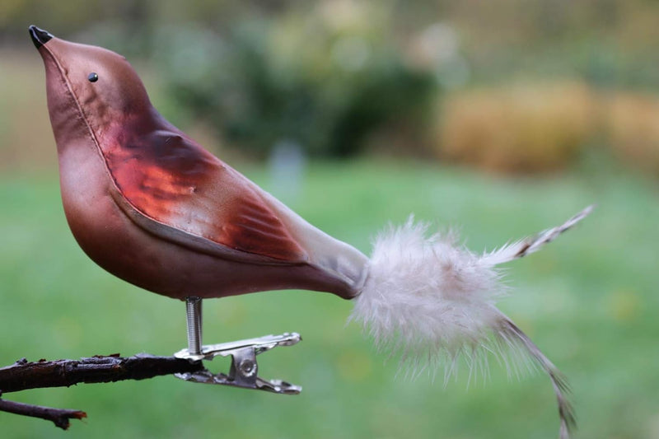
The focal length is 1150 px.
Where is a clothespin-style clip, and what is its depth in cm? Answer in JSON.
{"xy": [236, 353], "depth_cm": 33.3}
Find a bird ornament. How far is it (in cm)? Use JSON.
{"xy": [259, 235], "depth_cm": 32.1}
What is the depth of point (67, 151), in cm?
32.4
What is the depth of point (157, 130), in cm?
32.9
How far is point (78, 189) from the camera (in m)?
0.320
